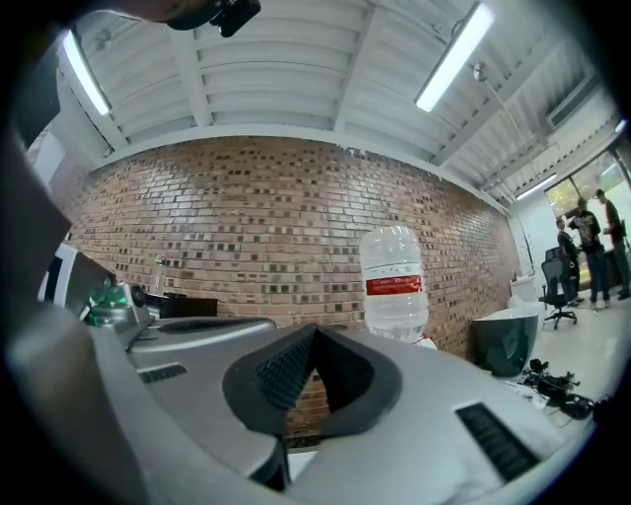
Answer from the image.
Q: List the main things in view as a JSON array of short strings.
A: ["gripper", "large clear plastic bottle", "brick wall", "ceiling lights", "office chair", "people", "dark green rounded container", "cables"]
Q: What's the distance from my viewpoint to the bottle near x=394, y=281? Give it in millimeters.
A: 438 mm
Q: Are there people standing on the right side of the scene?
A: Yes, a few people are standing there.
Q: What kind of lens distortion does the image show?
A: Strong fisheye distortion with dark corners
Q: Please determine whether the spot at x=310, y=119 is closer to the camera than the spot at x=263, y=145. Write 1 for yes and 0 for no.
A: 0
